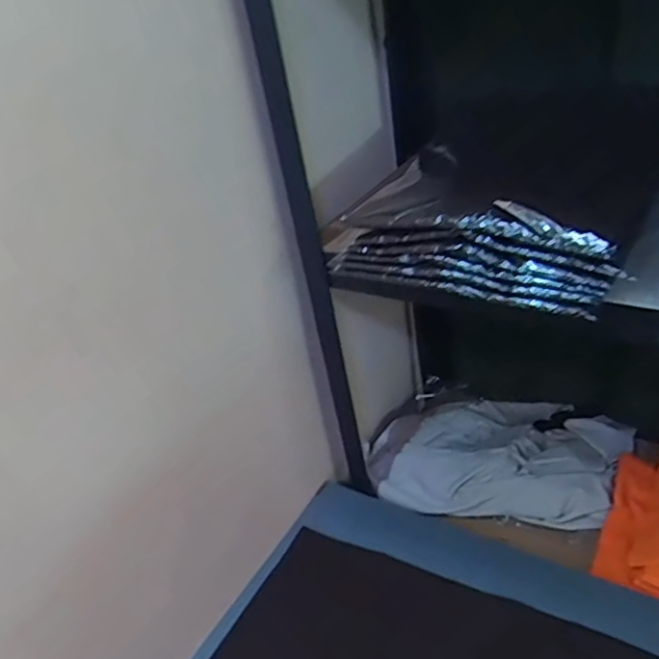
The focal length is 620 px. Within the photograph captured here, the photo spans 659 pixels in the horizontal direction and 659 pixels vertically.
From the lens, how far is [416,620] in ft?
2.497

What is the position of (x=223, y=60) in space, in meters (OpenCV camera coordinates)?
(-0.113, -0.285, 0.661)

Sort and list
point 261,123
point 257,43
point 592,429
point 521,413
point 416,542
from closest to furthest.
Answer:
point 257,43 → point 261,123 → point 416,542 → point 592,429 → point 521,413

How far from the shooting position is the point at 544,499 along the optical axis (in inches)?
36.14

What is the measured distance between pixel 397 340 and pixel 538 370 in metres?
0.254

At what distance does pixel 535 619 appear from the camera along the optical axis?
2.454ft

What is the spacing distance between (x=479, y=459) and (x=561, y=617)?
0.293 meters

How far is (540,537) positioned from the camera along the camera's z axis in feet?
2.992

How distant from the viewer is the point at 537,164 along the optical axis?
81.6cm

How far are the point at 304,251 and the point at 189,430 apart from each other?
0.271 meters

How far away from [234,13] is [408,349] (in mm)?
699

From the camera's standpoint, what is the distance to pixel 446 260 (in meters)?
0.600

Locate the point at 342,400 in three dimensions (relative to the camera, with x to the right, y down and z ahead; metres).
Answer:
(0.018, 0.099, 0.873)

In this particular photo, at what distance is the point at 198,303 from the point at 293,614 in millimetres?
405

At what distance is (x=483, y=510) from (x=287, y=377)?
36.6 centimetres

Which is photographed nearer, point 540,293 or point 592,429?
point 540,293

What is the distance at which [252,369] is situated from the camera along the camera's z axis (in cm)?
81.9

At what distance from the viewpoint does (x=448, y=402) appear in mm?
1196

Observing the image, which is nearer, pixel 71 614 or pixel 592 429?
pixel 71 614

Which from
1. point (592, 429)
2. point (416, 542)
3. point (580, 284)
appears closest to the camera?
point (580, 284)

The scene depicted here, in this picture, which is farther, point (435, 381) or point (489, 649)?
point (435, 381)

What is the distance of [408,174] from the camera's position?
0.680 meters

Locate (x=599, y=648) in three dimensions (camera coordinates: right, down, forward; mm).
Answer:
(307, 363, 711)
